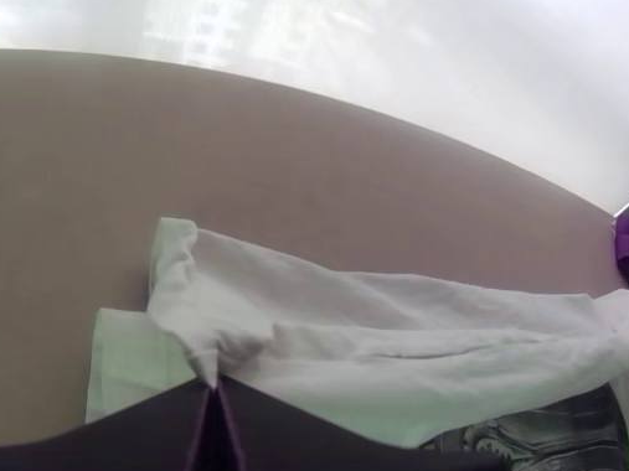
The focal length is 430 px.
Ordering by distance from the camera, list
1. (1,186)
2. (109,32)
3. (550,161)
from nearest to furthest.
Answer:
(1,186), (109,32), (550,161)

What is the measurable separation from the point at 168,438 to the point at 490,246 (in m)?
0.40

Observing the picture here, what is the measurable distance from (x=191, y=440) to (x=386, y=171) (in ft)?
1.17

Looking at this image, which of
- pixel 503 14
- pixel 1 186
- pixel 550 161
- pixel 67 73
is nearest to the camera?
pixel 1 186

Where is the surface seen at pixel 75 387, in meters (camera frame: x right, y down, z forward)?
(-0.112, 0.073, 0.172)

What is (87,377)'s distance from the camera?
178 mm

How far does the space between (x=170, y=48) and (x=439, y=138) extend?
1.072 ft

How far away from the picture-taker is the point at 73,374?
175mm

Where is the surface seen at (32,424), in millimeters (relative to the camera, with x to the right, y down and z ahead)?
(-126, 87, 151)

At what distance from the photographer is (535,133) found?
686 mm

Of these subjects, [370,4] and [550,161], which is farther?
[550,161]

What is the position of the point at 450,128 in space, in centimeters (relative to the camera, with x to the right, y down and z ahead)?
(21.6, -16.5, 62.7)

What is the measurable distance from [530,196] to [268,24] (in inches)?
15.67

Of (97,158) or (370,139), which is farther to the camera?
(370,139)

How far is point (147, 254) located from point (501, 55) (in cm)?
57.6

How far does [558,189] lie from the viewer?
0.62 m

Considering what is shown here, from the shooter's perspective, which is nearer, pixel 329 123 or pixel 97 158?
pixel 97 158

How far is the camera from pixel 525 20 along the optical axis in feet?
1.70

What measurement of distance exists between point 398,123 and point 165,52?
0.892 ft

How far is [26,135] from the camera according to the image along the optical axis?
241mm

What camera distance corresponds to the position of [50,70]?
290 mm

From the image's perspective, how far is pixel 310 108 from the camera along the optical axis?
1.312ft

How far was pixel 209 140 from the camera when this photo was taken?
312mm
